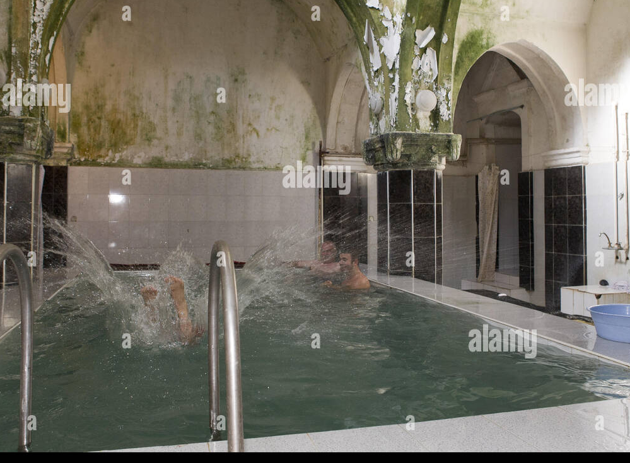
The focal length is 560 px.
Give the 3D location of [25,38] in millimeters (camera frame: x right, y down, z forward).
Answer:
(-3050, -2034, 5852)

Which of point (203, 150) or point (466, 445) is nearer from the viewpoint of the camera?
point (466, 445)

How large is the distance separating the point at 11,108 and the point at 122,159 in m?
3.72

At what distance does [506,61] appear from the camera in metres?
10.5

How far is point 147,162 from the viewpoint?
380 inches

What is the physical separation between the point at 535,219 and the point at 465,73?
2937 mm

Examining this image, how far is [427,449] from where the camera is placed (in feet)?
7.44

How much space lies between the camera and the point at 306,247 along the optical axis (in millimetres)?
10766

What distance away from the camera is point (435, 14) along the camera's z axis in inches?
275

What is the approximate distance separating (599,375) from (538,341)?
80cm

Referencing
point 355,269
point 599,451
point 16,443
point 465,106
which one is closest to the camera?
point 599,451

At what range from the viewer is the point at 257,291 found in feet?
23.1

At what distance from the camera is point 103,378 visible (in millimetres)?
3604

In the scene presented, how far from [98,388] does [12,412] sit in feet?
1.66

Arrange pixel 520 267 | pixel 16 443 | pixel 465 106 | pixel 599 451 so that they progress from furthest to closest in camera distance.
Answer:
pixel 465 106 > pixel 520 267 > pixel 16 443 > pixel 599 451

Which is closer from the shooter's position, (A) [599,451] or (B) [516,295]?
(A) [599,451]

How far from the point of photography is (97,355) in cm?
411

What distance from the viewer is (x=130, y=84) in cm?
959

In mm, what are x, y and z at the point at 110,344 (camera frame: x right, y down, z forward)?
(-1596, 879, 4442)

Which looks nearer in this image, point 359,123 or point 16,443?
point 16,443

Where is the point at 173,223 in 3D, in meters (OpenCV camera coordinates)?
(-2.44, -0.13, 9.67)

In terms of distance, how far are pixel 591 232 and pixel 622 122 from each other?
1.55m
